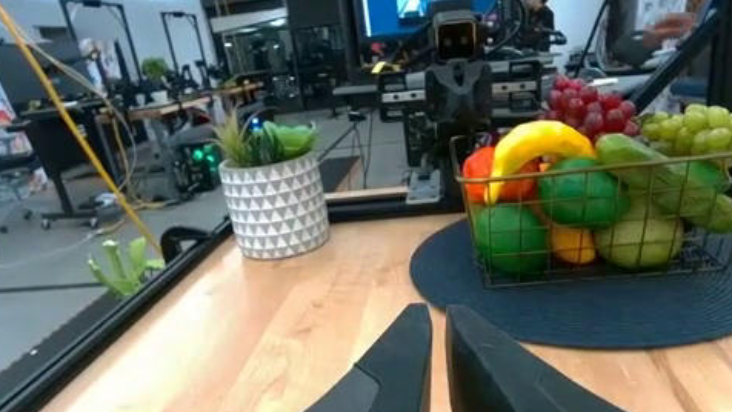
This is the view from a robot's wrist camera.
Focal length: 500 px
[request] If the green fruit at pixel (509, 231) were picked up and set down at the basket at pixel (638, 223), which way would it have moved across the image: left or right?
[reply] Right.
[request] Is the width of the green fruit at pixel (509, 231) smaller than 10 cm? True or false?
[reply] True.
